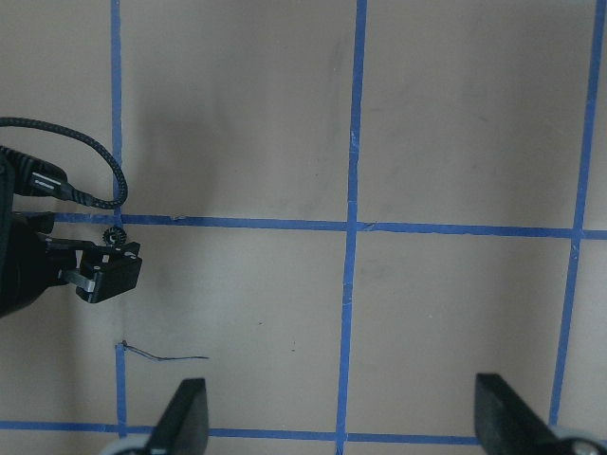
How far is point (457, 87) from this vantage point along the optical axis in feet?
1.454

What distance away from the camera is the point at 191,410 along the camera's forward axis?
12.7 centimetres

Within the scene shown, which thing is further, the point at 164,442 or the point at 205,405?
the point at 205,405

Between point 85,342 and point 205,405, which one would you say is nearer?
point 205,405

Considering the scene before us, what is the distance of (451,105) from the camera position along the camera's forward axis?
44.6cm

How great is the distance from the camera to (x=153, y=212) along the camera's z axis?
462 mm

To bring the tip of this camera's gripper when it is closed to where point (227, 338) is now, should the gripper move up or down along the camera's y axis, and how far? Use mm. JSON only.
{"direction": "down", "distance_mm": 64}

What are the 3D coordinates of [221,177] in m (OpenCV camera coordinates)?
(-0.087, -0.052, 0.457)

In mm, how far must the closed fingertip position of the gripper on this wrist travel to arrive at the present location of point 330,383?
349

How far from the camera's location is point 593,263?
46.9 centimetres

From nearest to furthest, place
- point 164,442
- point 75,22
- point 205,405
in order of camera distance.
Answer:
point 164,442
point 205,405
point 75,22

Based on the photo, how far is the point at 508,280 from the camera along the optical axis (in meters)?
0.472

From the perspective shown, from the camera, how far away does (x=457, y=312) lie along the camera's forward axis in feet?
1.564

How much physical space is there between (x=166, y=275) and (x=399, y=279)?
249 mm

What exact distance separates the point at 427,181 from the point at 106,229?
13.20 inches

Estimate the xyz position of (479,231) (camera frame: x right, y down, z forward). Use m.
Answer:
(0.183, 0.004, 0.464)

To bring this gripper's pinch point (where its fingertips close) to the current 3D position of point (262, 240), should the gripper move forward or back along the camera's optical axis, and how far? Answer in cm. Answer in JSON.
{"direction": "forward", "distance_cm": 30.6}

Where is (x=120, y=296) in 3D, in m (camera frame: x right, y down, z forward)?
(-0.199, 0.074, 0.475)

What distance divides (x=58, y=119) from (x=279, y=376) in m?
0.356

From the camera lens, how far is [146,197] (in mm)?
460

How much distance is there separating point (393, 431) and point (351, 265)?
0.198m

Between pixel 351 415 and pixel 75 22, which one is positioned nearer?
pixel 75 22

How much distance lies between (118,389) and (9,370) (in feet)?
0.401

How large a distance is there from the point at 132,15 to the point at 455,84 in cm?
32.8

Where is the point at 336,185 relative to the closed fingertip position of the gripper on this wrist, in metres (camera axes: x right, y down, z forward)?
(0.020, -0.101, 0.297)

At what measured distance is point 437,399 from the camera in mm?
491

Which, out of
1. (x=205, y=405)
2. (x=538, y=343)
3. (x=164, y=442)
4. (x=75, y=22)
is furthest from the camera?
(x=538, y=343)
